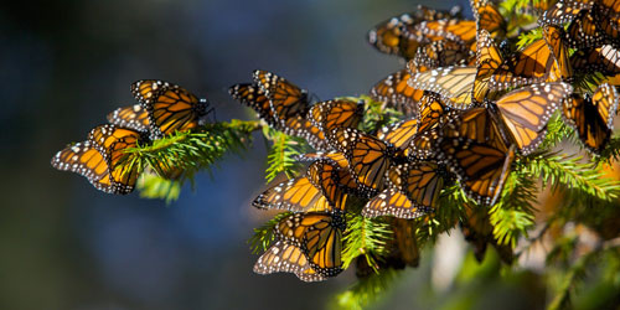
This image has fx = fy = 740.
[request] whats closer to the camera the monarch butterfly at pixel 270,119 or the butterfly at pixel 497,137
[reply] Should be the butterfly.
